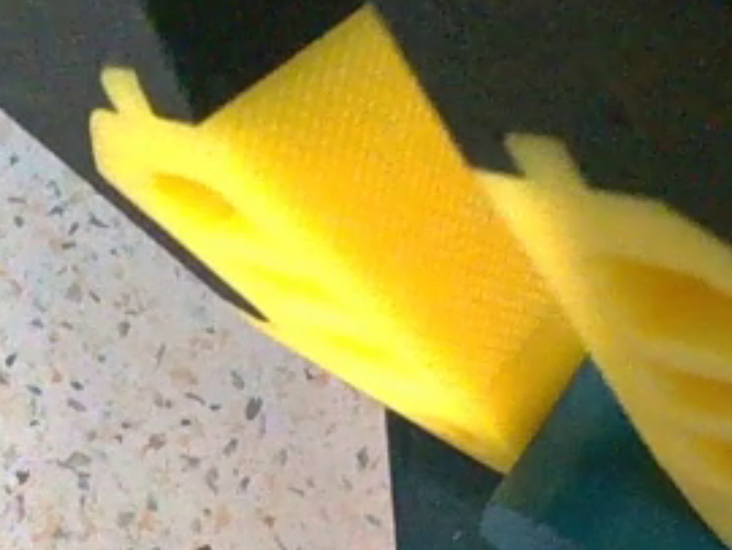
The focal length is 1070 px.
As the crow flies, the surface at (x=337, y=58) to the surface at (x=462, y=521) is 64 mm.
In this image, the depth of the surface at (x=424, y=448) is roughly 127 mm.
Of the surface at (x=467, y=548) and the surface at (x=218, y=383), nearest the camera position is the surface at (x=467, y=548).
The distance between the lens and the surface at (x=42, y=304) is 181 mm.
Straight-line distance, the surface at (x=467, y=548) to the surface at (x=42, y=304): 93 mm.
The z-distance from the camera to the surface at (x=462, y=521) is 122 mm.
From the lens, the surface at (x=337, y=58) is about 76 mm away.
